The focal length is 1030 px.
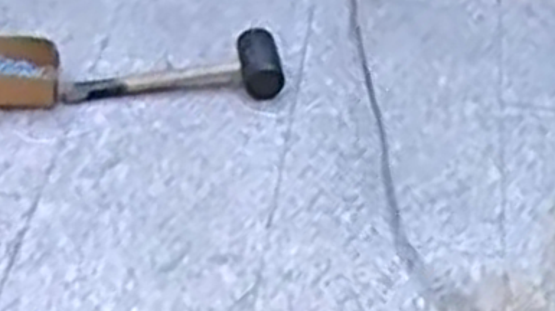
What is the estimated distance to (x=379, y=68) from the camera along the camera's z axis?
1532 millimetres

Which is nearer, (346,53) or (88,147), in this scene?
(88,147)

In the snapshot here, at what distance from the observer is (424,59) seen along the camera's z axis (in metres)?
1.553

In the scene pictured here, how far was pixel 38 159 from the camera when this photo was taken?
1.372m

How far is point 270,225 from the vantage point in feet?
4.265

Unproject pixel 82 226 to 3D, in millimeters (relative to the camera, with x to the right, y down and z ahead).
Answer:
(-243, 89, 1288)

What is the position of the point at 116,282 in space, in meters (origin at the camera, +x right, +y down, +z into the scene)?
(-0.193, 0.153, 1.228)

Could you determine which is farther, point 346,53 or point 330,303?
point 346,53

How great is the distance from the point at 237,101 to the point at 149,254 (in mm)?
298

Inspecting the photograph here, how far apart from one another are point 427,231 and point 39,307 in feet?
1.601

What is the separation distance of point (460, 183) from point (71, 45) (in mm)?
610

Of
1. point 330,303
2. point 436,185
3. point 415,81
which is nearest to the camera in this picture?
point 330,303

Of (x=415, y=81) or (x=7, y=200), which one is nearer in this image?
(x=7, y=200)

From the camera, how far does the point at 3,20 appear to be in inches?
61.45

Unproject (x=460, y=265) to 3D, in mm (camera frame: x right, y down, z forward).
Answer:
(227, 137, 1267)

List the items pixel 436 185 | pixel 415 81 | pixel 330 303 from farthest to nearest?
pixel 415 81
pixel 436 185
pixel 330 303

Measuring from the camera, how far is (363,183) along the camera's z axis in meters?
1.365

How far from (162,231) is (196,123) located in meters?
0.199

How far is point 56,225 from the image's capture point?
1.289 meters

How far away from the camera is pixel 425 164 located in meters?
1.398

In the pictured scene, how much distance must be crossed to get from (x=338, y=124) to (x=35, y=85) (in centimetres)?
42.8

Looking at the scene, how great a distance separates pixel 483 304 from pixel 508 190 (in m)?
0.207

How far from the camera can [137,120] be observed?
142.7cm
